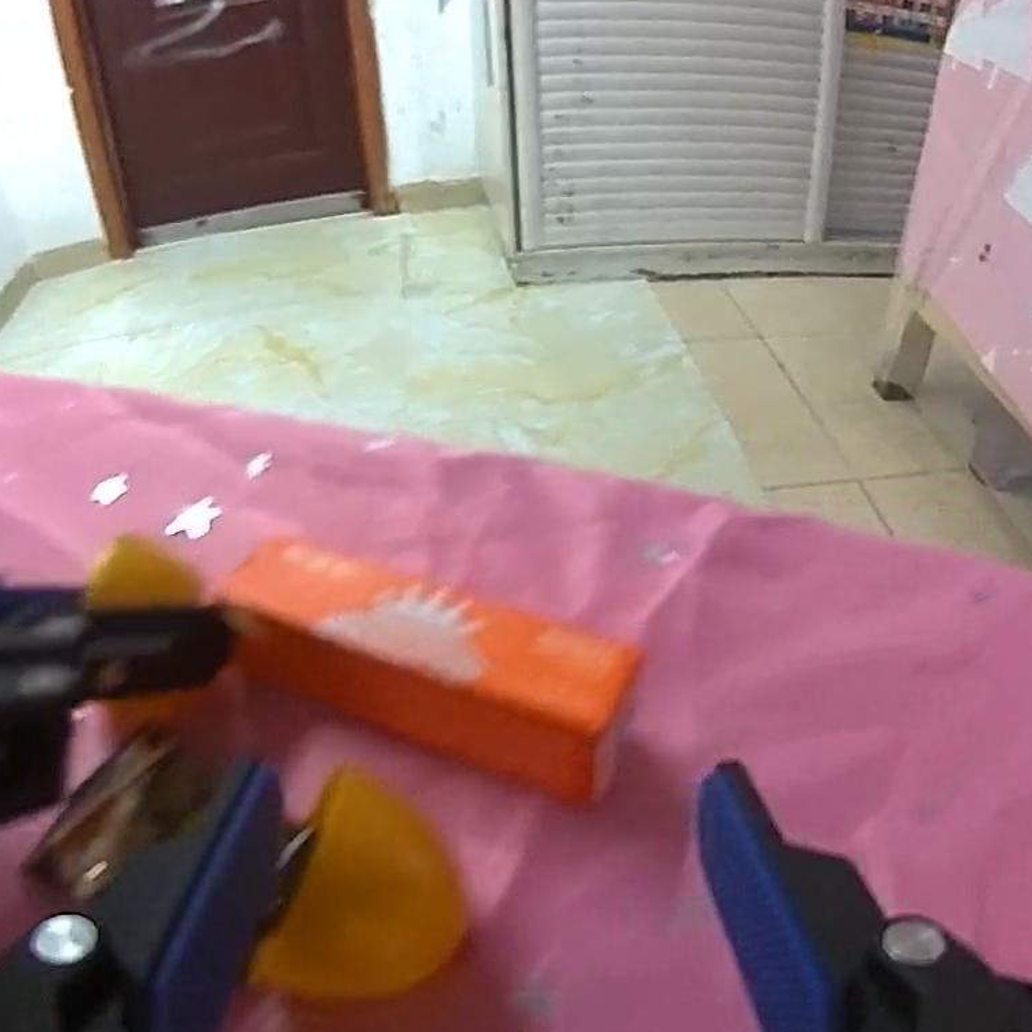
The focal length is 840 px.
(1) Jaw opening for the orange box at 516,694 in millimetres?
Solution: 33
